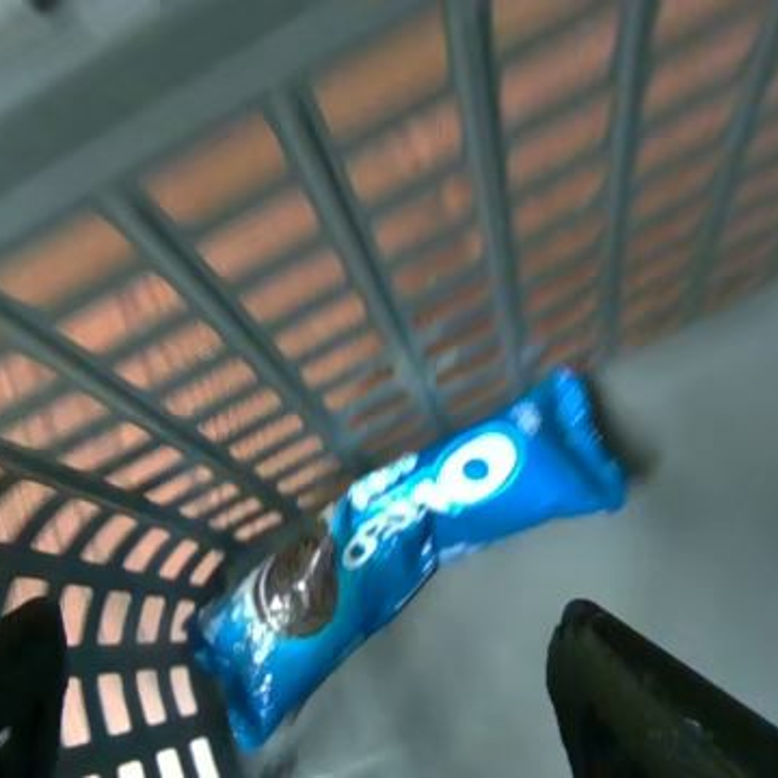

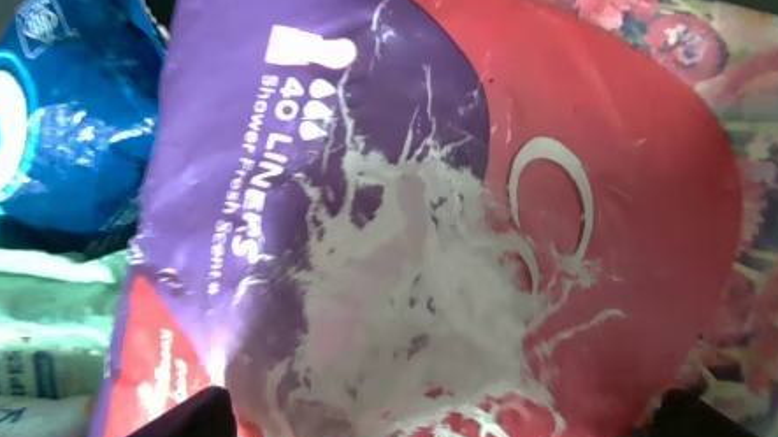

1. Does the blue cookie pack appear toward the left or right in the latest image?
left
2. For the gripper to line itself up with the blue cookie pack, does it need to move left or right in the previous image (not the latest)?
right
